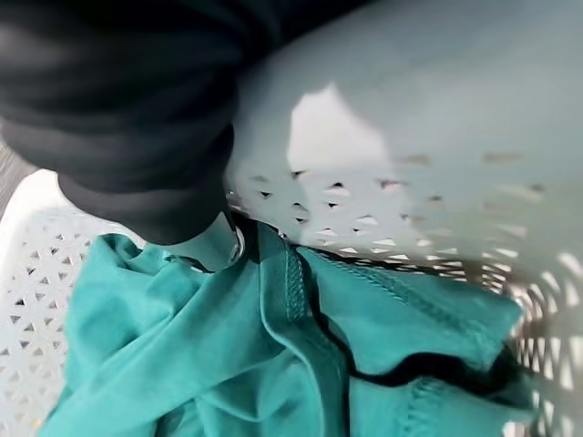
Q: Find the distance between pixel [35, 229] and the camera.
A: ~15.6cm
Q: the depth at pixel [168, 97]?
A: ~4.7cm
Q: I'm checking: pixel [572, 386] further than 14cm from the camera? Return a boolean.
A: false
